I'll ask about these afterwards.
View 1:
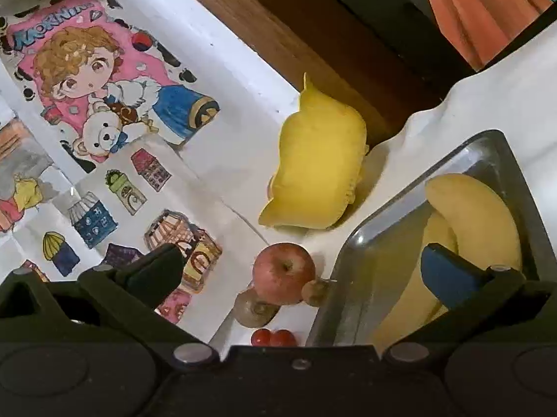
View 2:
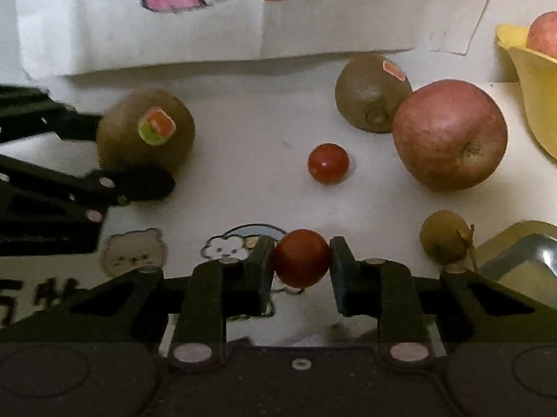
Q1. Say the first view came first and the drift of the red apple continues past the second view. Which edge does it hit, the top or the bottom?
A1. The top

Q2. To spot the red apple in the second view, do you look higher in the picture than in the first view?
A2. Yes

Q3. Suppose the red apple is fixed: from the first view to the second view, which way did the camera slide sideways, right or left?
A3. Left

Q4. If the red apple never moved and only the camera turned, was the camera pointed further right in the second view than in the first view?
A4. No

